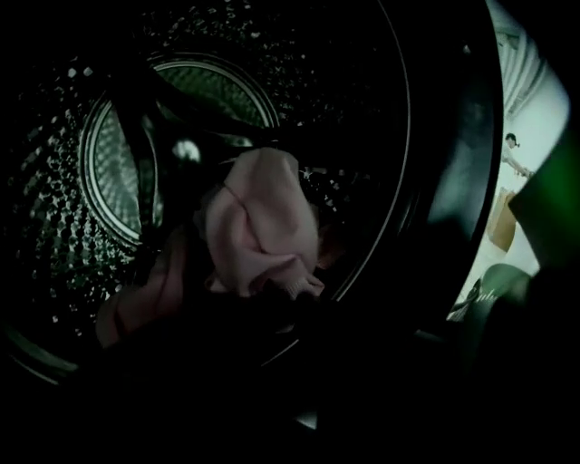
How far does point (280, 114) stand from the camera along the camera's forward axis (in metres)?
0.311

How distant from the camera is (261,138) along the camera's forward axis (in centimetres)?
34.7

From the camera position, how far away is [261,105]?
0.998ft

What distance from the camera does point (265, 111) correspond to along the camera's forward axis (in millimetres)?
315

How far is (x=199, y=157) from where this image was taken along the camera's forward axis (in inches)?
11.50
